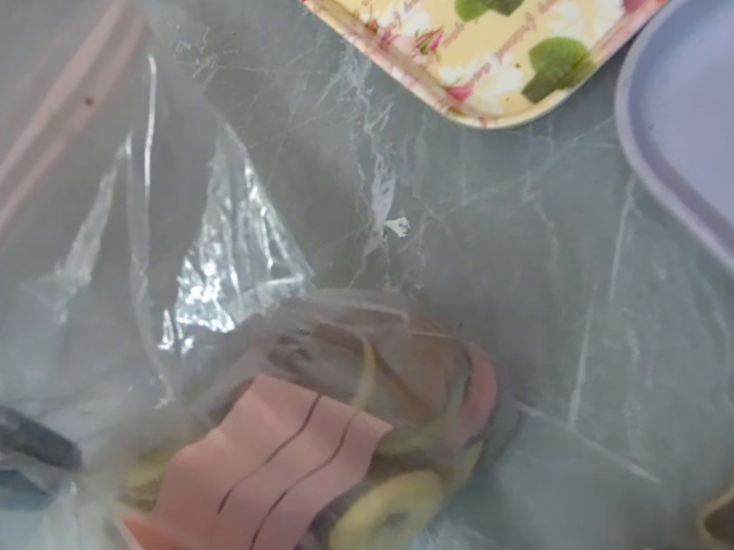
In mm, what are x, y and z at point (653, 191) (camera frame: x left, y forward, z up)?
(-68, 165, 19)

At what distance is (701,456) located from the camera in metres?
0.161

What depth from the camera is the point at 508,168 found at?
192 mm

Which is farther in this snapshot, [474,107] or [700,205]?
[474,107]

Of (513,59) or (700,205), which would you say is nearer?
(700,205)

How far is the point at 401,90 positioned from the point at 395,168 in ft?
0.088

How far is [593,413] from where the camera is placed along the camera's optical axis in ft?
0.557

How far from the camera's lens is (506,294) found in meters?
0.183

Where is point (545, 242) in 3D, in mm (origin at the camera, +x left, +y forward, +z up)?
(-48, 184, 9)

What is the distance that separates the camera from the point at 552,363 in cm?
17.5

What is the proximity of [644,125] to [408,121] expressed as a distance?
0.220 ft

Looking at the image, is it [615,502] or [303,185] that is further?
[303,185]

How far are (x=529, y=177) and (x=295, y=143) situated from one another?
8.1 centimetres

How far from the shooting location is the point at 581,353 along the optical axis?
0.174m

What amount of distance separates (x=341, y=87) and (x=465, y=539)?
0.144 meters

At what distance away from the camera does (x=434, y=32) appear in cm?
20.8

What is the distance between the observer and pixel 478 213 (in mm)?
191
